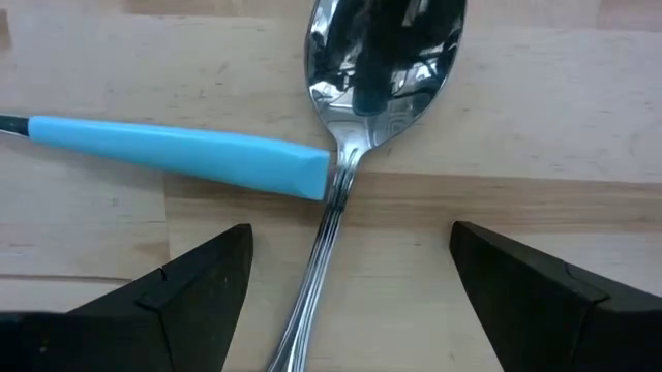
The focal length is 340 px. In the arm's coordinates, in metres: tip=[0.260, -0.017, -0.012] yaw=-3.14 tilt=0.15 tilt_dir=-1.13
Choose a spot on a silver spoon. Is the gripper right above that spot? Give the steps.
Silver spoon: at (380, 41)
Going straight down, the gripper lands at: (362, 239)
Error right in the image ≈ 0.002 m
Error up in the image ≈ 0.060 m
Image right, in the arm's axes = (cos(yaw), sin(yaw)) = (cos(-3.14), sin(-3.14)) = (-1.000, -0.002)
Image up, in the arm's axes = (-sin(yaw), cos(yaw)) = (0.002, -1.000)
Move = error right × image right + error up × image up = 0.002 × (-1.000, -0.002) + 0.060 × (0.002, -1.000) = (-0.002, -0.060) m
Target = tip + move = (0.260, -0.017) + (-0.002, -0.060) = (0.258, -0.077) m
Distance to move = √((-0.002)² + (-0.060)²) = 0.060 m
Lined up (within 0.02 m)? 0.060 ≥ 0.02, so no
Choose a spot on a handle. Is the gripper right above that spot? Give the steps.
Handle: at (274, 165)
Going straight down, the gripper lands at: (362, 239)
Error right in the image ≈ -0.027 m
Error up in the image ≈ 0.026 m
Image right, in the arm's axes = (cos(yaw), sin(yaw)) = (cos(-3.14), sin(-3.14)) = (-1.000, -0.002)
Image up, in the arm's axes = (-sin(yaw), cos(yaw)) = (0.002, -1.000)
Move = error right × image right + error up × image up = -0.027 × (-1.000, -0.002) + 0.026 × (0.002, -1.000) = (0.027, -0.026) m
Target = tip + move = (0.260, -0.017) + (0.027, -0.026) = (0.287, -0.043) m
Distance to move = √(0.027² + (-0.026)²) = 0.037 m
Lined up (within 0.02 m)? 0.037 ≥ 0.02, so no
